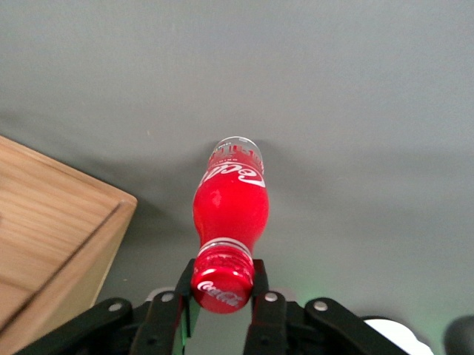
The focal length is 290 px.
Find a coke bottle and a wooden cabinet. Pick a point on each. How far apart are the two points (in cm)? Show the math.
Coke bottle: pixel (229, 203), depth ≈ 16.5 cm
Wooden cabinet: pixel (52, 229), depth ≈ 24.2 cm
Difference across the image ≈ 15.8 cm
Depth difference = 24.2 − 16.5 = 7.7 cm
Total distance = √(difference across the image² + depth difference²) = √(15.8² + 7.7²) = 17.6 cm
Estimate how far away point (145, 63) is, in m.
0.29
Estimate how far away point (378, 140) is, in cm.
32.8
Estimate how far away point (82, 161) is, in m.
0.34
